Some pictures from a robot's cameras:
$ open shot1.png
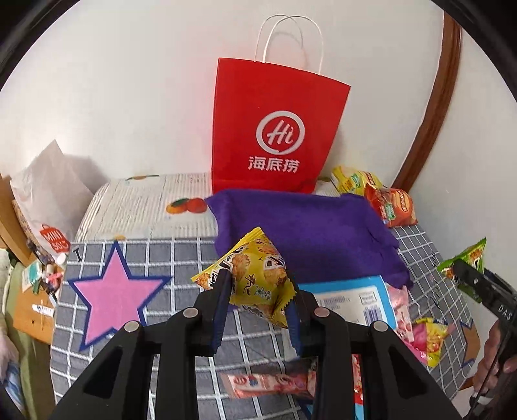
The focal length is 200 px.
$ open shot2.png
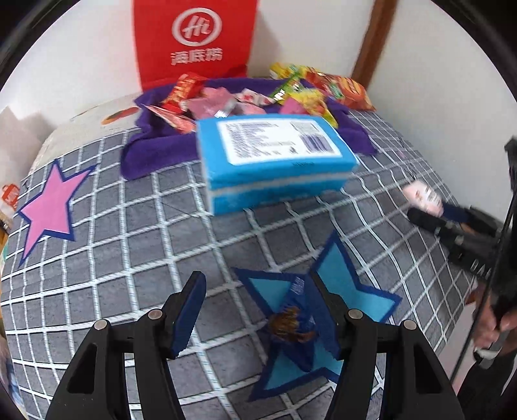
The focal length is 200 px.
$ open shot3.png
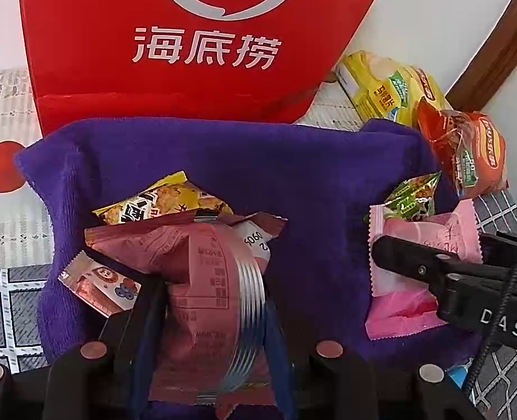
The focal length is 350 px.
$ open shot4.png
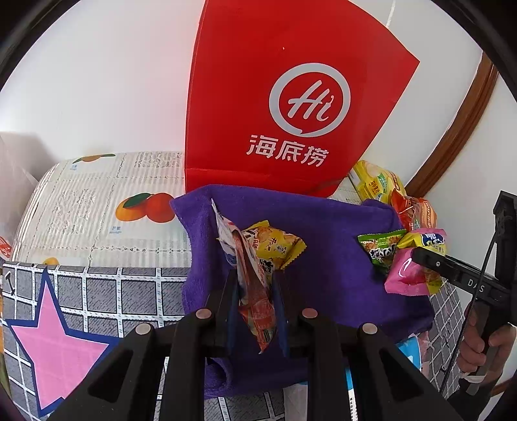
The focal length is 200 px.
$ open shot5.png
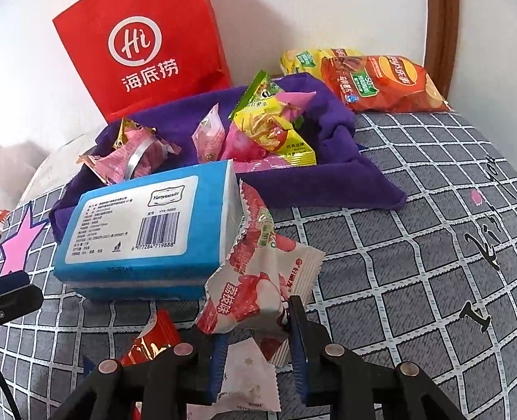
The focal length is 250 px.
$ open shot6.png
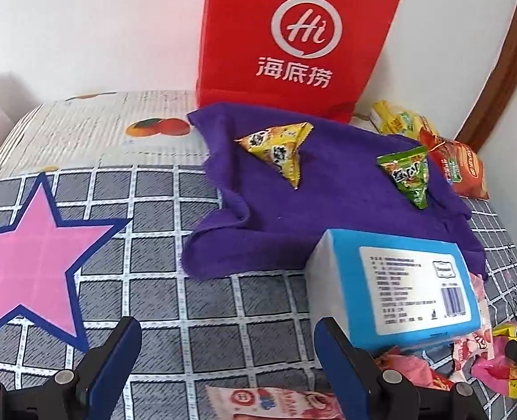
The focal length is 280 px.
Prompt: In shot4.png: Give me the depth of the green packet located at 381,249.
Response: approximately 24.0 centimeters

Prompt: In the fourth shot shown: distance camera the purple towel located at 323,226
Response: approximately 26.8 centimeters

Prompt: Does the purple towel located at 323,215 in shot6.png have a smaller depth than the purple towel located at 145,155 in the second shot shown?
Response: no

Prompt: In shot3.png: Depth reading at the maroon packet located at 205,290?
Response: approximately 9.8 centimeters

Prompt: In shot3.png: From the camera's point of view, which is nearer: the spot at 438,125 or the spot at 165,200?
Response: the spot at 165,200

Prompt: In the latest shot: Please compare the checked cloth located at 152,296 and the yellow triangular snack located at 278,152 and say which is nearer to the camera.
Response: the checked cloth

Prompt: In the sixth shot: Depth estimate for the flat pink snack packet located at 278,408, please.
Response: approximately 12.2 centimeters

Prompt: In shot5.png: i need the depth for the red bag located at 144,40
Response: approximately 27.3 centimeters

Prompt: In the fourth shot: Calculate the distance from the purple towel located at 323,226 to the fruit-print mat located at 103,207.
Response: approximately 30.1 centimeters

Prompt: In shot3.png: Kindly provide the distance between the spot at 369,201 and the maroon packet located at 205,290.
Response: approximately 23.4 centimeters

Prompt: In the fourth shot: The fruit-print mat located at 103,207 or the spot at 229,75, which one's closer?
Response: the spot at 229,75

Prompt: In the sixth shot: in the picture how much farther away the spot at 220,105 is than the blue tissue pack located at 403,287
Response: approximately 14.5 centimeters

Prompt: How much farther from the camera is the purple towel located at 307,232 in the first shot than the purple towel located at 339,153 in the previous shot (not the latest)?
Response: 15.1 centimeters

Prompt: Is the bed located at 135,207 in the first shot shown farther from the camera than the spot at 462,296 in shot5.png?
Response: yes

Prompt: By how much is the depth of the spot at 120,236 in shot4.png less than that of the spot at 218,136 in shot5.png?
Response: 5.8 centimeters

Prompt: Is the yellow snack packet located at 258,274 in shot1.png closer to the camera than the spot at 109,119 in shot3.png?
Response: yes

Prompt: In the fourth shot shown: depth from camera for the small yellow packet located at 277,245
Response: approximately 17.4 centimeters

